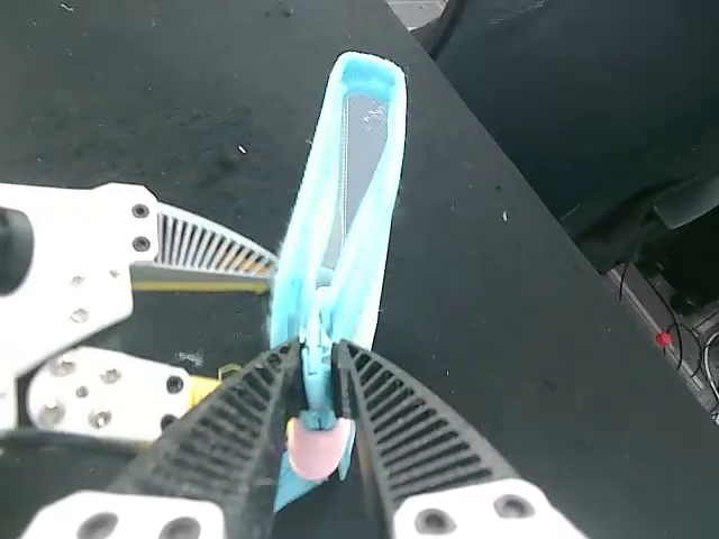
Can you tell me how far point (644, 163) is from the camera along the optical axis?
58.9 cm

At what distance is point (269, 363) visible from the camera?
120 millimetres

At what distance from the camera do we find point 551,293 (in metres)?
0.43

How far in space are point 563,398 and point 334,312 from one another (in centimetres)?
30.1

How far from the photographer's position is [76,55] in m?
0.39

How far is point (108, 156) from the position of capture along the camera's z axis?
359mm

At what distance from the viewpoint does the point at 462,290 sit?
0.40 m

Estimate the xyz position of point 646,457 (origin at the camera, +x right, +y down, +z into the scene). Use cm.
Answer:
(22.0, 14.5, 38.4)

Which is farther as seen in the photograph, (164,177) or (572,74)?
(572,74)

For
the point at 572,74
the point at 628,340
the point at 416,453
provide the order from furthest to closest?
the point at 572,74
the point at 628,340
the point at 416,453

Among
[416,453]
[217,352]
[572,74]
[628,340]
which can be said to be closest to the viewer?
[416,453]

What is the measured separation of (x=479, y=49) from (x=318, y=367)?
637 mm

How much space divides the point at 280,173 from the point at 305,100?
0.09 meters

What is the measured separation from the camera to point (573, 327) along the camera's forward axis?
1.382ft

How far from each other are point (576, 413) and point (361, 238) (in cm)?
30.4

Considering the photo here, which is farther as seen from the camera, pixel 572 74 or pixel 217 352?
pixel 572 74

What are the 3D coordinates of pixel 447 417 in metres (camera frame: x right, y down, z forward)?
(0.018, 0.029, 0.097)

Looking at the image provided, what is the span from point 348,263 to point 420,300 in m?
0.24

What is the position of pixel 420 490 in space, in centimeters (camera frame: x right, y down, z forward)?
(1.1, 3.6, 8.2)

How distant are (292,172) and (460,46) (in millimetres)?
397

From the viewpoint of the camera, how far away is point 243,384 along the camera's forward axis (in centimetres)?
10.7

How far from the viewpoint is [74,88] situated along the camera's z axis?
376 millimetres

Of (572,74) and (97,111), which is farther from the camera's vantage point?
(572,74)
